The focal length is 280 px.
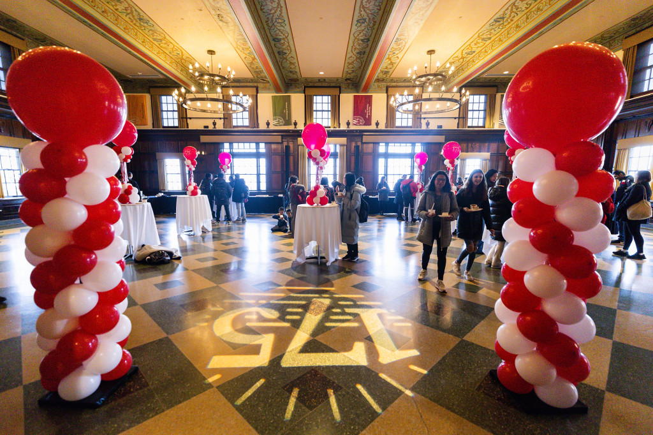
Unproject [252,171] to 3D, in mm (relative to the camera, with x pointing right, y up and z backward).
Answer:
(-3125, 1961, -11828)

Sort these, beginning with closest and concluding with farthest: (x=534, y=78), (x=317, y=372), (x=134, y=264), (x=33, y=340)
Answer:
(x=534, y=78)
(x=317, y=372)
(x=33, y=340)
(x=134, y=264)

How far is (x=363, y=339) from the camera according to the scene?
2.28m

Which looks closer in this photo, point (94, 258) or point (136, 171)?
point (94, 258)

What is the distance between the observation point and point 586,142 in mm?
1425

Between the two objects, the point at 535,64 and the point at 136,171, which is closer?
the point at 535,64

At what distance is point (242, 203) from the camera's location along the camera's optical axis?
8.86 meters

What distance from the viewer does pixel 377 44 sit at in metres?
7.08

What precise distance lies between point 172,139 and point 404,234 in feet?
32.8

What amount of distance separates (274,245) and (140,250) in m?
2.21

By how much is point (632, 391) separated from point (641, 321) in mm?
1344

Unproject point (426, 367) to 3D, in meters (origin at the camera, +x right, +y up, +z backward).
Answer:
(0.70, -1.04, -1.93)

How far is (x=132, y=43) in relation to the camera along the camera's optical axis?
6949mm

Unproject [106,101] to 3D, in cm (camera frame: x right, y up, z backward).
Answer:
(-122, 64, -155)

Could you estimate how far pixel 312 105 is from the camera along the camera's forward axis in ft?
37.4

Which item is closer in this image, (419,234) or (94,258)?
(94,258)

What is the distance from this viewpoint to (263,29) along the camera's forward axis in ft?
21.9

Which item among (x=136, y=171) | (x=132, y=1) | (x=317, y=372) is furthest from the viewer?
(x=136, y=171)

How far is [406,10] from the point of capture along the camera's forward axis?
18.5 feet

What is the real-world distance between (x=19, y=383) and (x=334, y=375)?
2.00 metres

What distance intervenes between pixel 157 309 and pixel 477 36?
898cm

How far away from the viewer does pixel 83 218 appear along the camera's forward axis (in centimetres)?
151

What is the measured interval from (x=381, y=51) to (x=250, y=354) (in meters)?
7.95
